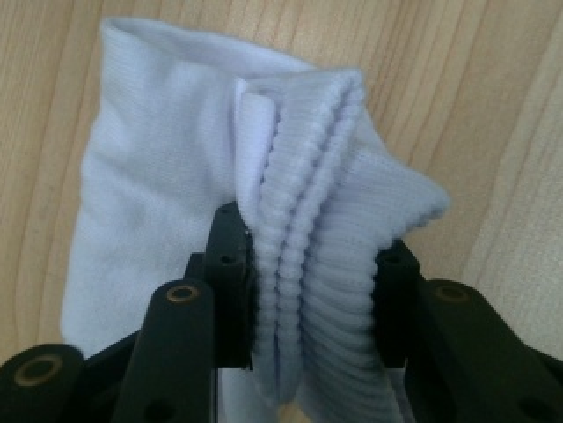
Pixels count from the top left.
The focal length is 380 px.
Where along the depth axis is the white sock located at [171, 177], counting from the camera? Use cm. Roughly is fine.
about 10 cm

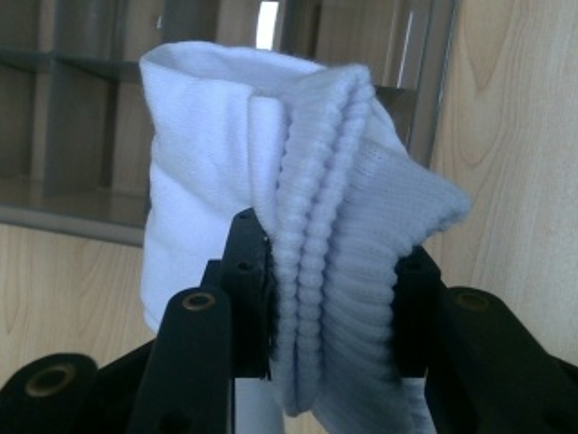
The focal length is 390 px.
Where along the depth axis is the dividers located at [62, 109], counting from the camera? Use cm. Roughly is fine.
about 21 cm

